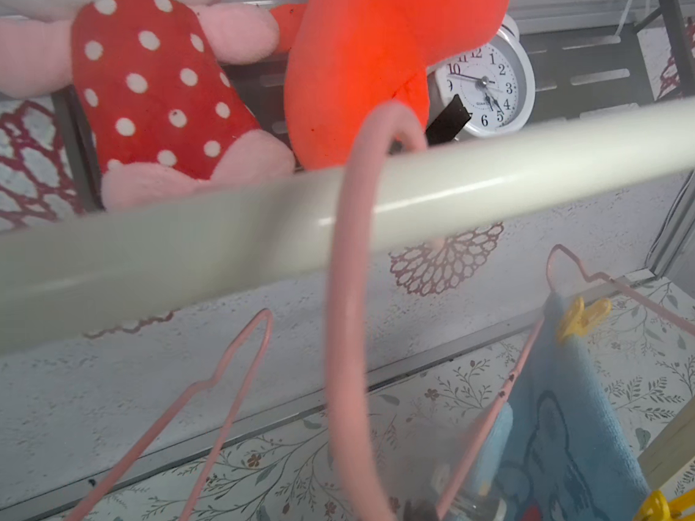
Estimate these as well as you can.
Between the point at [618, 362] and the point at [450, 7], which is at greater depth? point at [618, 362]
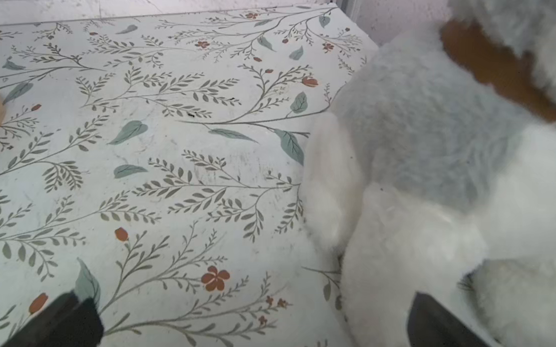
Between the point at [460, 145] and the point at [246, 135], which is at greater depth? point at [246, 135]
